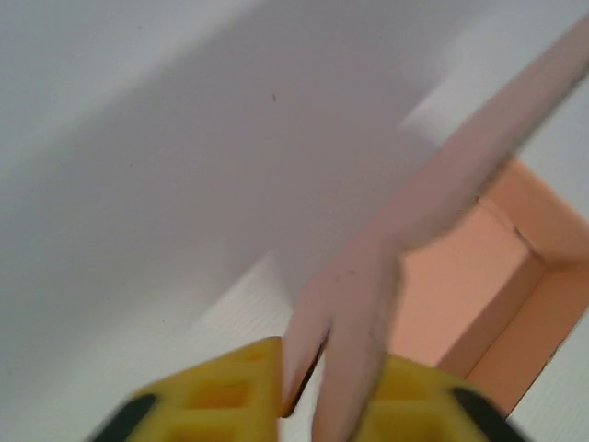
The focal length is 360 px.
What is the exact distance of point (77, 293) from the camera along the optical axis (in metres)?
0.195

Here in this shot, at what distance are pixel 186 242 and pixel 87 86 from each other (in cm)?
11.4

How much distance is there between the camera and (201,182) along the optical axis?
0.716ft

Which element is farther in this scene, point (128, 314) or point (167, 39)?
point (167, 39)

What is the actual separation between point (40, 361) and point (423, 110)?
0.279 m

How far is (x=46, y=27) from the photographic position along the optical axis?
0.220 metres

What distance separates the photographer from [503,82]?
0.272 metres

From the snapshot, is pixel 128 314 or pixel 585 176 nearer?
pixel 128 314

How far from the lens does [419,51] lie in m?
0.264

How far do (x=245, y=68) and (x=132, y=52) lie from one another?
72mm

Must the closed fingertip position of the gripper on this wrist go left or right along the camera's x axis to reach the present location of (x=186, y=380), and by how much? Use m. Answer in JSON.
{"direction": "left", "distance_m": 0.022}

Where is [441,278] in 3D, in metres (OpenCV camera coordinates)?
(0.097, 0.037, 0.232)

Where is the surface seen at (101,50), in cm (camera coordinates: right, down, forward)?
(-11.9, -10.7, 22.3)

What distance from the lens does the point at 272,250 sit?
0.218 metres

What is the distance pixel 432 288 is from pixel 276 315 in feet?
0.332

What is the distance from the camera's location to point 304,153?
0.233 metres

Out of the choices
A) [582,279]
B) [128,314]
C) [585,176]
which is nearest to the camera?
[128,314]

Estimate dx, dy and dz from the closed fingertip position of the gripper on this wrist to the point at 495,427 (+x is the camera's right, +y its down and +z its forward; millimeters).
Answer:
(28, -4, -40)

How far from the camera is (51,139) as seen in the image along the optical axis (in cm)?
20.8

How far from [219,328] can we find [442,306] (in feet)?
0.456

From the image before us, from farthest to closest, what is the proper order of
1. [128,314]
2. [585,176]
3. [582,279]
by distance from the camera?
1. [585,176]
2. [582,279]
3. [128,314]

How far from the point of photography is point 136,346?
0.195 metres

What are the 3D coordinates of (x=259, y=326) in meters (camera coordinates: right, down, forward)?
(-0.019, 0.061, 0.208)

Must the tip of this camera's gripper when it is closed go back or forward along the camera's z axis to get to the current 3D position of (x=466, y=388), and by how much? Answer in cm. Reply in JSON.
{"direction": "back", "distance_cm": 3.0}

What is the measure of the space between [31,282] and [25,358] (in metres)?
0.039

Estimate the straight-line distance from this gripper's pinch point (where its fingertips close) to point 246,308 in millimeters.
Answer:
120

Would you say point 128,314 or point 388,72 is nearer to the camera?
point 128,314
